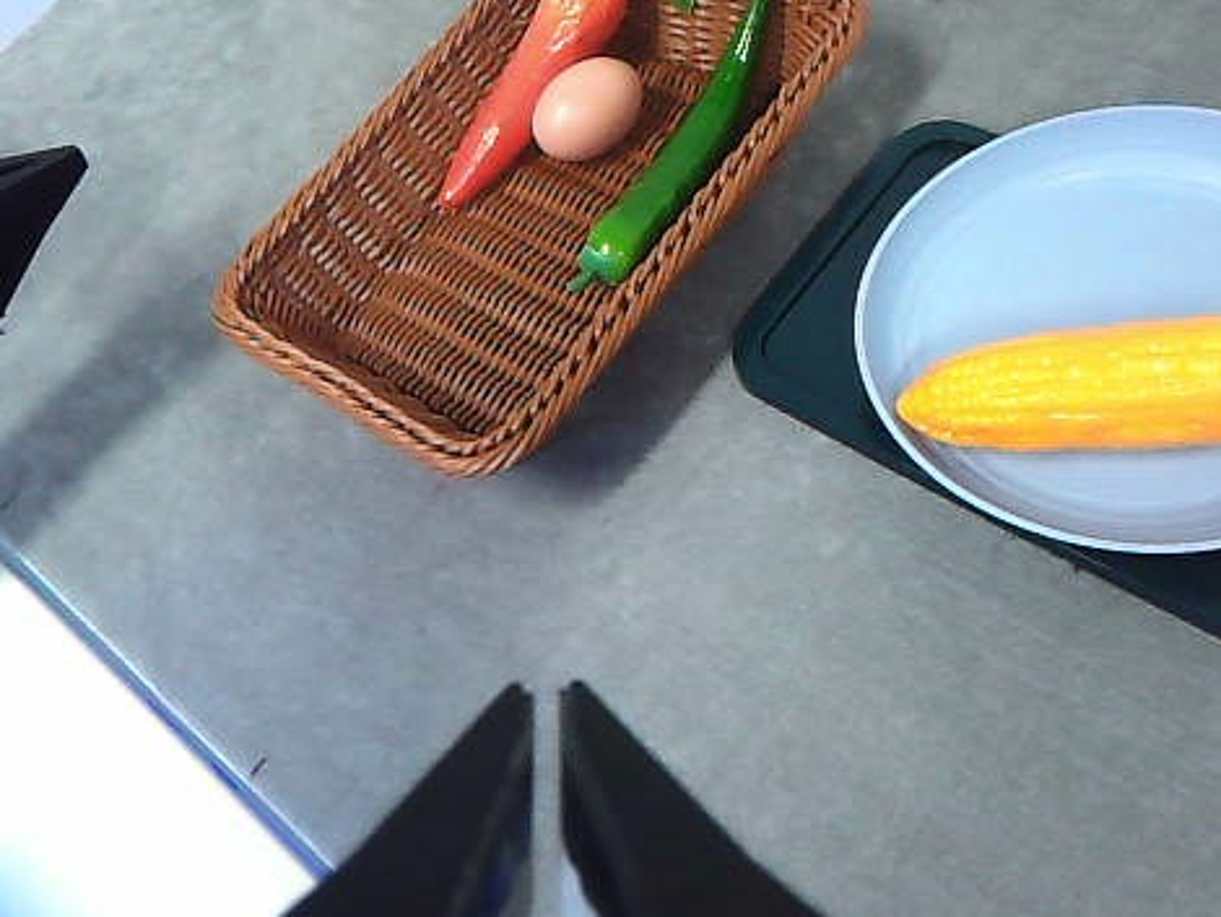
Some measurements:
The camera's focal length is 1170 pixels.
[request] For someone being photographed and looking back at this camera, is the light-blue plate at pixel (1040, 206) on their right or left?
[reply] left
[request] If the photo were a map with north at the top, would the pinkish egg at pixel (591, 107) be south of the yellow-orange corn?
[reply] no
